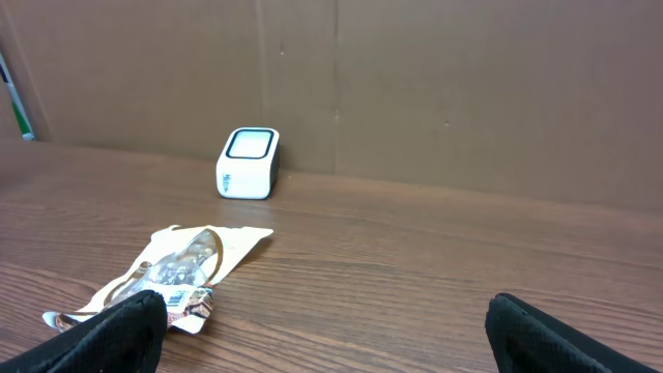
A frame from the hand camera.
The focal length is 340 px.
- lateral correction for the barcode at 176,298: Left
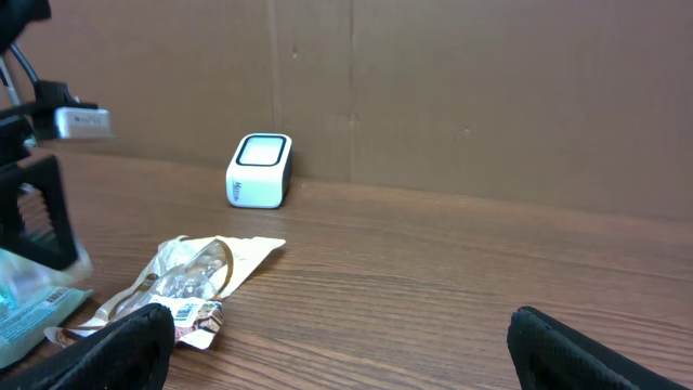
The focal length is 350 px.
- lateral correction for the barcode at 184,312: Left
